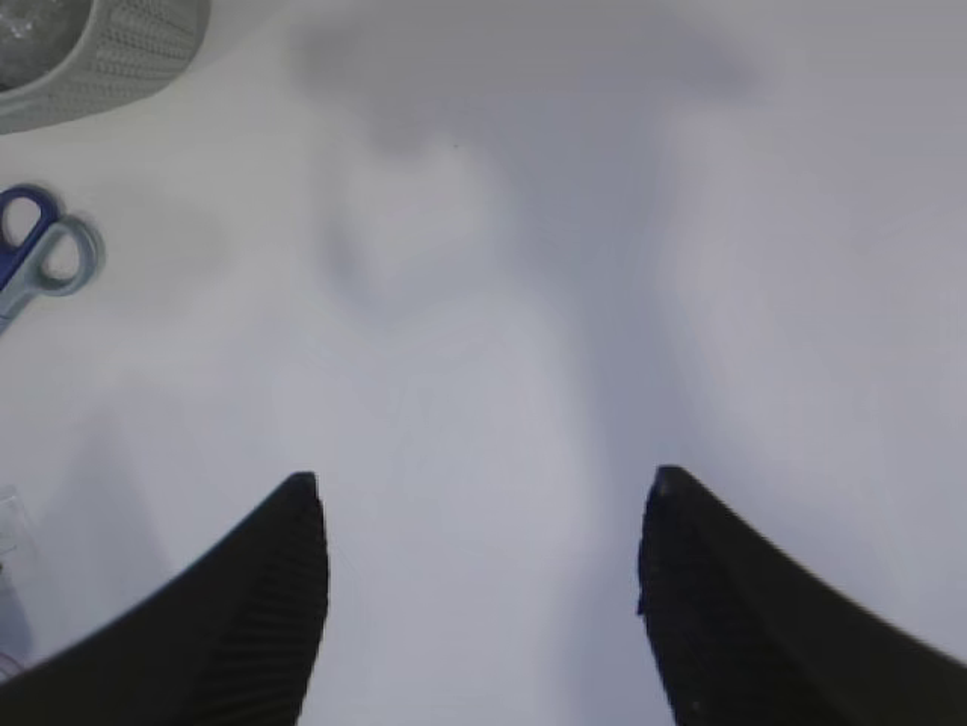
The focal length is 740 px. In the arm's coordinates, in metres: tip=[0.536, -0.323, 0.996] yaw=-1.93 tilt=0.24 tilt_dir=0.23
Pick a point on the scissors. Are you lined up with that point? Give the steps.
Scissors: at (24, 279)
Going straight down, the gripper lands at: (532, 287)
Offset right in the picture ≈ -0.223 m
Offset up in the picture ≈ 0.000 m
Picture right, in the arm's axes = (cos(yaw), sin(yaw)) = (cos(-1.93), sin(-1.93)) = (-0.352, -0.936)
Picture up, in the arm's axes = (-sin(yaw), cos(yaw)) = (0.936, -0.352)
Move = offset right · picture right + offset up · picture up = -0.223 · (-0.352, -0.936) + 0.000 · (0.936, -0.352) = (0.078, 0.209) m
New position = tip + move = (0.536, -0.323) + (0.078, 0.209) = (0.614, -0.114) m
Length of the move = √(0.078² + 0.209²) = 0.223 m
Lined up (within 0.02 m)? 0.223 ≥ 0.02, so no
